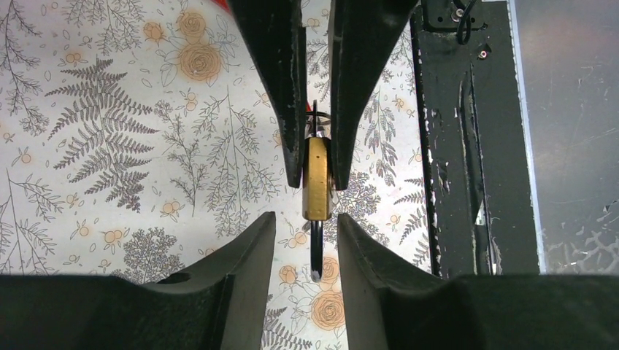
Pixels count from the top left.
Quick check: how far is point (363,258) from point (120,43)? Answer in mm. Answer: About 347 millimetres.
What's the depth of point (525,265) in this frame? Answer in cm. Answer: About 34.8 centimetres.
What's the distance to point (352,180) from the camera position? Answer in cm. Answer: About 33.5 centimetres.
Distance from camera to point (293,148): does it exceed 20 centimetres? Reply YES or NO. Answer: NO.
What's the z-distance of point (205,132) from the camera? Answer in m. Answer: About 0.320 metres.
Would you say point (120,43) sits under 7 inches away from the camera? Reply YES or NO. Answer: NO.
